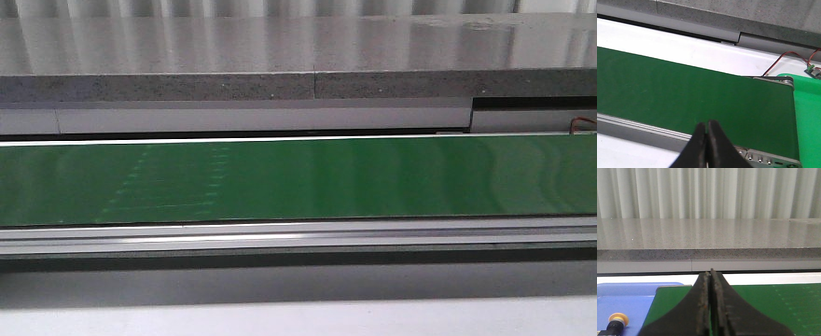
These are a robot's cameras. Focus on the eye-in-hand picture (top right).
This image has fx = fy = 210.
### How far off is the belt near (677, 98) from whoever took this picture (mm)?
356 millimeters

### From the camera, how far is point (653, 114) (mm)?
332 millimeters

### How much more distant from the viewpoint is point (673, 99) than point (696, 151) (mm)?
272 millimeters

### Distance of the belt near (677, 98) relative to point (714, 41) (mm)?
281 millimeters

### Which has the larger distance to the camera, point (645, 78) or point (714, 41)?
point (714, 41)

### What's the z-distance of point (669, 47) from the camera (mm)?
549 millimeters

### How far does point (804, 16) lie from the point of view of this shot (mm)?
520 millimeters

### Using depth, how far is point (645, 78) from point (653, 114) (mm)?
81 millimeters

